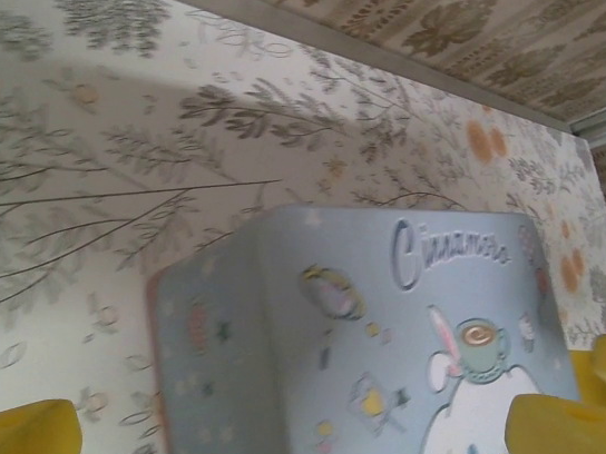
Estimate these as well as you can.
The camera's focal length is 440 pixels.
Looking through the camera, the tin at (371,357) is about 116 mm away.
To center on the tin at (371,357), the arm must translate right.
